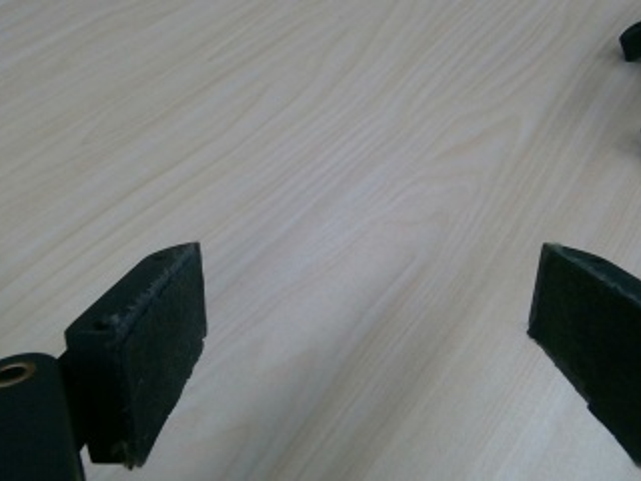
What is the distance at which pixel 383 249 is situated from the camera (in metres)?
0.225

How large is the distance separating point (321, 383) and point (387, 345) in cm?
3.5

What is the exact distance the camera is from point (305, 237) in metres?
0.228

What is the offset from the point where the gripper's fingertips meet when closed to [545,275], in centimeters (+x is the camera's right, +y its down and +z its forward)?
(3.5, 0.0, -2.4)

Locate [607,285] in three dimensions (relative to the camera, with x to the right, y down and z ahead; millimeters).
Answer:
(50, 8, 73)

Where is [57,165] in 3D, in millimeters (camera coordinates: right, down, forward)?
(-149, -43, 249)

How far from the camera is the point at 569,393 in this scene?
0.623 ft

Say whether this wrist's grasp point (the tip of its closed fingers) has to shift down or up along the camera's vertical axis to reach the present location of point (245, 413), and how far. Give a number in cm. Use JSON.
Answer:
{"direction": "down", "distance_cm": 6.6}

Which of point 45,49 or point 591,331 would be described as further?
point 45,49

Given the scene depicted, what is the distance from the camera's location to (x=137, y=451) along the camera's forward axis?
0.224ft

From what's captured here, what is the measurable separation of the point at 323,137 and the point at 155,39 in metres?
0.149

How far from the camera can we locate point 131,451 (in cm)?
6.8

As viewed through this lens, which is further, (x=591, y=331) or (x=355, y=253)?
(x=355, y=253)

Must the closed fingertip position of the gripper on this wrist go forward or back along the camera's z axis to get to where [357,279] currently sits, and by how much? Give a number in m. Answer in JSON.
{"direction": "forward", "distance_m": 0.103}

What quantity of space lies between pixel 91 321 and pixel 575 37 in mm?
379

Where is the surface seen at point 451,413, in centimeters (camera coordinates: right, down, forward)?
(5.7, 7.5, 18.6)

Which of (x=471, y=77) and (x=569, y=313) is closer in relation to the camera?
(x=569, y=313)

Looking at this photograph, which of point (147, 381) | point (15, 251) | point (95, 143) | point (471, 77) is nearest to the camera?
point (147, 381)

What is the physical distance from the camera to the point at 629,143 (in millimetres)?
267

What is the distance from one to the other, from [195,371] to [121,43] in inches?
9.45

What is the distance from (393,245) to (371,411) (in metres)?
0.083

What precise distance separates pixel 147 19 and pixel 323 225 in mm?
218

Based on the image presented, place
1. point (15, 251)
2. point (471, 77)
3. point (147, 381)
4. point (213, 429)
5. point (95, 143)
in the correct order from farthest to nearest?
1. point (471, 77)
2. point (95, 143)
3. point (15, 251)
4. point (213, 429)
5. point (147, 381)

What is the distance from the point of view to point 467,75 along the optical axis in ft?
0.970

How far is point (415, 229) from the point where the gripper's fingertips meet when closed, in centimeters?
12.5

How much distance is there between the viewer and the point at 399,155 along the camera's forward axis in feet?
0.846

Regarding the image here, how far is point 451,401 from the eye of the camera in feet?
0.617
